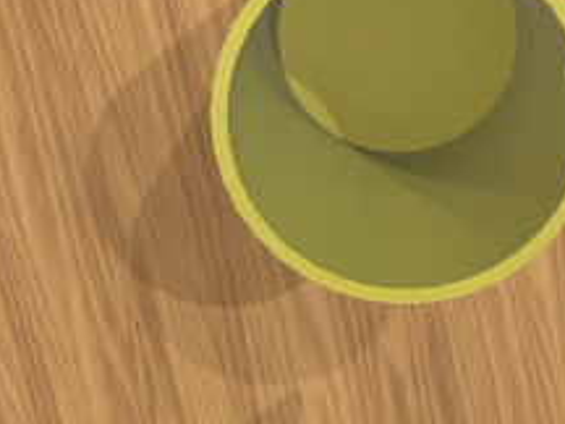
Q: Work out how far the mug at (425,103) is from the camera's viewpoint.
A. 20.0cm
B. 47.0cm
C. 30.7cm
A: C. 30.7cm
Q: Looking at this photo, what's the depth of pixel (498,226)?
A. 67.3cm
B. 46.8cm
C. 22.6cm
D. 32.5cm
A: C. 22.6cm
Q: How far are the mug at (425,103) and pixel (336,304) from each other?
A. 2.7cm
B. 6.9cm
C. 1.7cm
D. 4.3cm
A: B. 6.9cm
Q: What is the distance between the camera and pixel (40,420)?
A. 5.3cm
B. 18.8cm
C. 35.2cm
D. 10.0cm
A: C. 35.2cm
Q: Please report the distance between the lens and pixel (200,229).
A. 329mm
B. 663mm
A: A. 329mm
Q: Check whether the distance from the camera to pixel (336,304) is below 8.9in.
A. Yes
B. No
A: B. No
